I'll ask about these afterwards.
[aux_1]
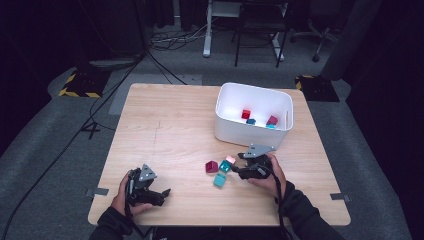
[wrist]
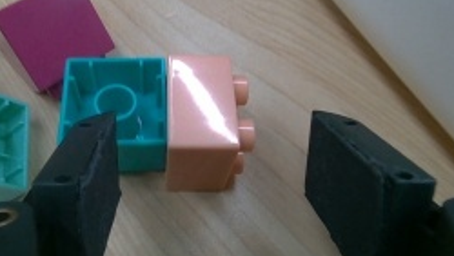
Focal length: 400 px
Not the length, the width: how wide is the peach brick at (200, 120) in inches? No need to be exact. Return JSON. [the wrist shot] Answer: {"answer_in": 1}
